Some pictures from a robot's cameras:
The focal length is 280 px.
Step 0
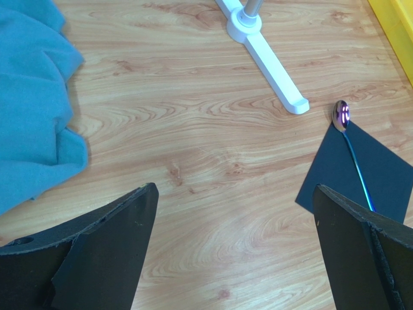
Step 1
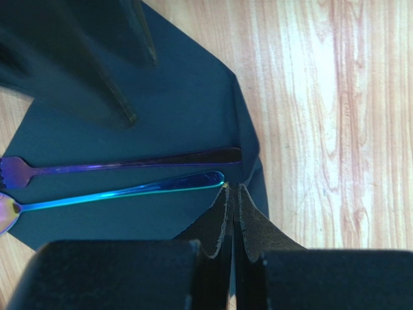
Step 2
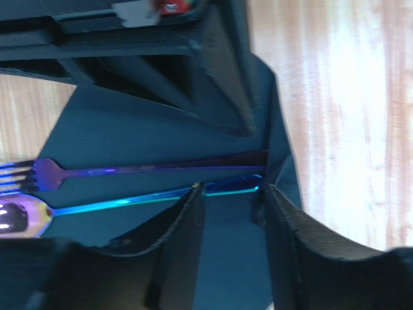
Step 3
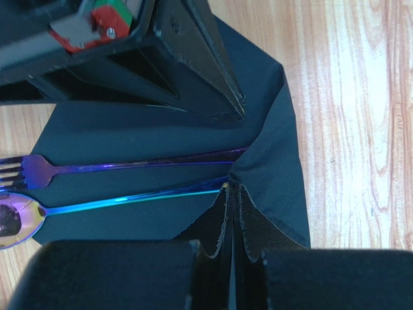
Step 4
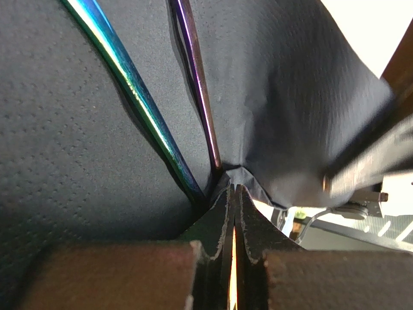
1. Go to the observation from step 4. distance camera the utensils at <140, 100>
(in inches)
2.9 inches.
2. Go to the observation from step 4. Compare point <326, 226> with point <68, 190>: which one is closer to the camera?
Point <68, 190>.
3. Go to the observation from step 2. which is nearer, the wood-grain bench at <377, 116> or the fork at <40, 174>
The wood-grain bench.
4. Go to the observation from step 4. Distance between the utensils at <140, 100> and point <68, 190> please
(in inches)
1.1 inches.
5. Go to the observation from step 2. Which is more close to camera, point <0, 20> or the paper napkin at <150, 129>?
Point <0, 20>.
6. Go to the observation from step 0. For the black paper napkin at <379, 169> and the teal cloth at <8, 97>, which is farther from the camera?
The black paper napkin.
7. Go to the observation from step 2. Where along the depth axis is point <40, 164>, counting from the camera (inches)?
8.3 inches.
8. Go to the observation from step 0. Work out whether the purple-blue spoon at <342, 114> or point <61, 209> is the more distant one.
The purple-blue spoon at <342, 114>.
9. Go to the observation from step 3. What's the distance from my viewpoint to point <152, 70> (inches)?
4.4 inches.
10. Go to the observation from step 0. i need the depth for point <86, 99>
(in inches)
15.8 inches.
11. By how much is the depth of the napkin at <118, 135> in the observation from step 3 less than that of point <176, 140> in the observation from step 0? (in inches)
8.7 inches.
